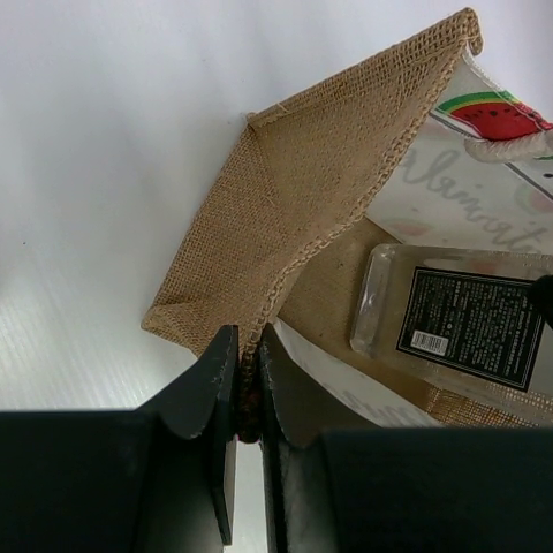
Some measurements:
> Width across the printed label at (x=476, y=325), please. Answer in millimeters. Just the number.
72
> What's the z-distance of the printed label at (x=476, y=325) from the camera, in millimeters? Just the number.
234
